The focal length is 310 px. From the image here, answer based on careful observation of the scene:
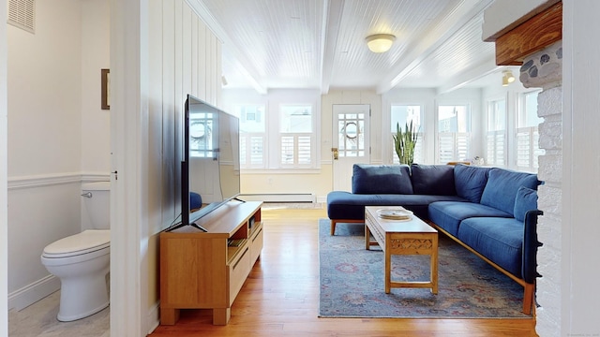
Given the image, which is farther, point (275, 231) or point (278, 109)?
point (278, 109)

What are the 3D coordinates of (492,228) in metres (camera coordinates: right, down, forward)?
(1.51, 0.47, 2.40)

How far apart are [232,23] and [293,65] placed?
5.10 feet

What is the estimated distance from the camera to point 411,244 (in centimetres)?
224

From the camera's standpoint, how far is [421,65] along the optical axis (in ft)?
14.6

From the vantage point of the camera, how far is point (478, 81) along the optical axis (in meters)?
5.60

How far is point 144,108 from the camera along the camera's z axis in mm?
1716

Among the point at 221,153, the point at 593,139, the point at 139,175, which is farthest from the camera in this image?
the point at 221,153

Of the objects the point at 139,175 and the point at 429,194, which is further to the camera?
the point at 429,194

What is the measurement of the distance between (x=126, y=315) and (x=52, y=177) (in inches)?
52.2

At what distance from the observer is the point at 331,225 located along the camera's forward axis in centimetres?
382

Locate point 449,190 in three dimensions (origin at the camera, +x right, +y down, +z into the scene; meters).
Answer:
(2.06, 0.30, 4.21)

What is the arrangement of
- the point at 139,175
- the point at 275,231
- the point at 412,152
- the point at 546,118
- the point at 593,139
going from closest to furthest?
the point at 593,139 < the point at 546,118 < the point at 139,175 < the point at 275,231 < the point at 412,152

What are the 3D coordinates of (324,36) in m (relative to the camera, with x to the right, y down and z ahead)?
(0.25, -1.36, 3.12)

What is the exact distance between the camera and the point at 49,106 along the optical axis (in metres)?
2.26

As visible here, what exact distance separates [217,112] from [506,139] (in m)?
5.14

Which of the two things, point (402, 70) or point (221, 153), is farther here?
point (402, 70)

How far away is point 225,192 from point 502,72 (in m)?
4.70

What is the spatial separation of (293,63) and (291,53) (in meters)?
0.42

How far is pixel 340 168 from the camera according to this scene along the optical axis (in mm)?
6328

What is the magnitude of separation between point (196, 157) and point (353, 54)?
9.57 ft

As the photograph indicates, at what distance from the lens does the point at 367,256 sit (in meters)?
3.03

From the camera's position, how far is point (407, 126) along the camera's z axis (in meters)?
6.15
